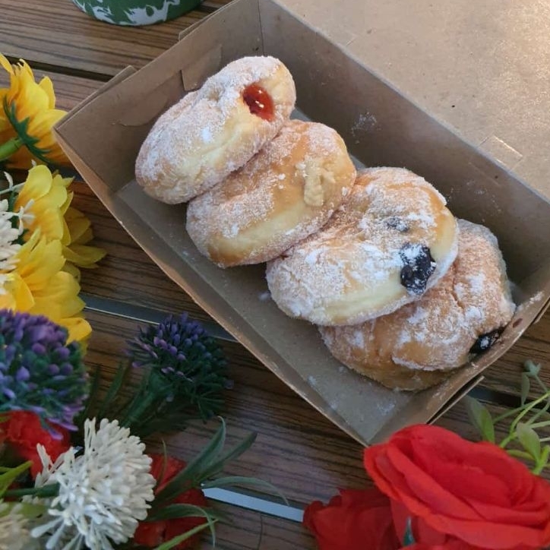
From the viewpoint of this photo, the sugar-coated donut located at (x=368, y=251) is 0.413 meters away.
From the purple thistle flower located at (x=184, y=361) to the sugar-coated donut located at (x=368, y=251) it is 0.092 meters.
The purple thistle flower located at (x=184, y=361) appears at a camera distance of 0.410 meters.
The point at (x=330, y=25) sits 0.479 meters from the camera.
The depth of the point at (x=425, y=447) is 0.322 meters.
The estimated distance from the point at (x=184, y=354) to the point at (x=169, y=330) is 0.014 meters.
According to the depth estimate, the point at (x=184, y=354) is 0.413 meters from the camera.
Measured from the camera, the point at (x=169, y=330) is 0.419 meters away.
